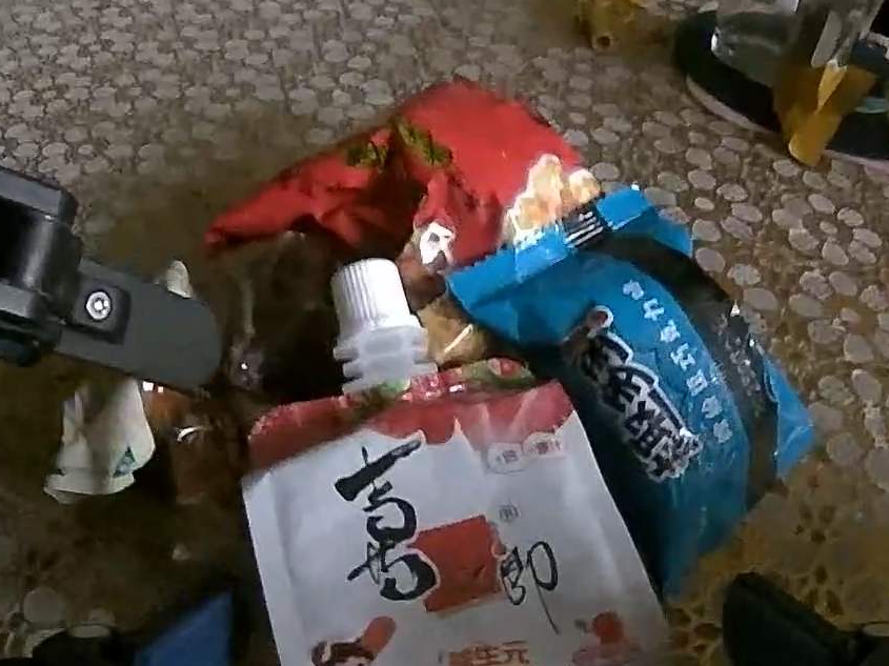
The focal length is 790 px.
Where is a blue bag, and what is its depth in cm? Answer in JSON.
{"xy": [691, 418], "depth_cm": 16.8}
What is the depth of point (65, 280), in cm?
10.8
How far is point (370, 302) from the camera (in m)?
0.164
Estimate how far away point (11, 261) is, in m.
0.096
